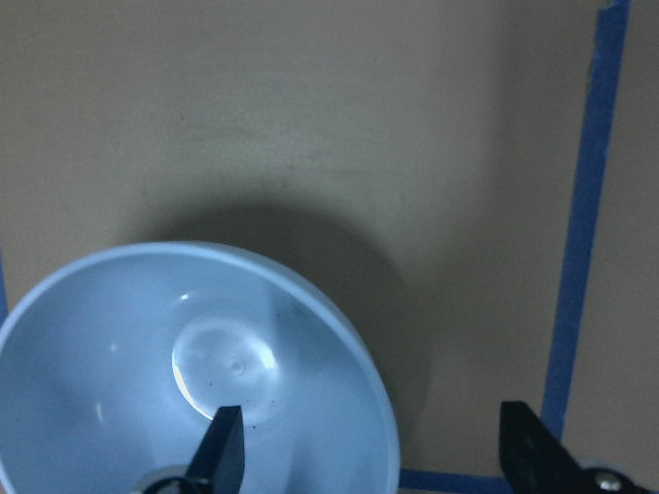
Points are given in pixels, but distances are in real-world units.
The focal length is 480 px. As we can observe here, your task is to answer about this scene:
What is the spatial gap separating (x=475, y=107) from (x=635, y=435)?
6.31 inches

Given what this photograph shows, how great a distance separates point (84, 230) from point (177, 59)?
84mm

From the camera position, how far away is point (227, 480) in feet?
0.410

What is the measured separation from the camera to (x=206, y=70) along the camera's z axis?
18.6 centimetres

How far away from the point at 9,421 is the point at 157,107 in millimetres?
127

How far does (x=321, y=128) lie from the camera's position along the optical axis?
0.188 meters

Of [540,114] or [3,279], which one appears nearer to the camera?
[540,114]

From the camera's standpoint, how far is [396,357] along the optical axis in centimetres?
21.0

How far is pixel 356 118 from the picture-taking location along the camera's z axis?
0.186 meters

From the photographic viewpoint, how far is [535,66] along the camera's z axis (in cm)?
17.6

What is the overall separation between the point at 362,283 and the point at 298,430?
0.223 feet

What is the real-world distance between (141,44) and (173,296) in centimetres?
10.0

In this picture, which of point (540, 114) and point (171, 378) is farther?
point (171, 378)

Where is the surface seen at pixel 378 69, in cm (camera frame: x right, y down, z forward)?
(1.5, -6.6, 18.1)

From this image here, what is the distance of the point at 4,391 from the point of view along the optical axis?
0.165m

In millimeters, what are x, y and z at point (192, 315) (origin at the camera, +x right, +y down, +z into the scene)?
(-61, 29, 203)

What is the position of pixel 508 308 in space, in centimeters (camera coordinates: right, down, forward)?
(7.0, 2.6, 19.9)

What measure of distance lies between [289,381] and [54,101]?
0.150 m

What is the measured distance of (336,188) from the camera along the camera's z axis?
194 millimetres

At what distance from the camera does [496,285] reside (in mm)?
197
